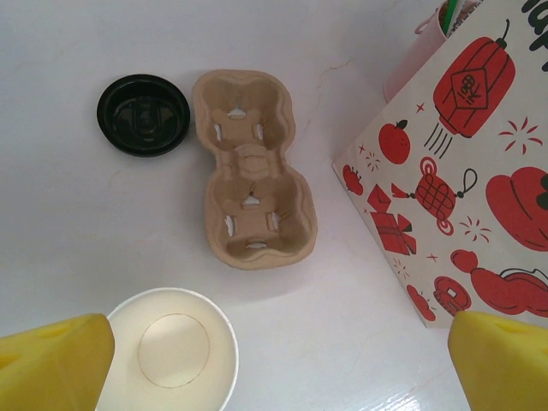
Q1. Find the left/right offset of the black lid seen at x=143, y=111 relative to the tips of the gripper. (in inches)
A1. Maybe 5.7 inches left.

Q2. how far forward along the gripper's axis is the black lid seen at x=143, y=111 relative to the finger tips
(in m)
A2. 0.296 metres.

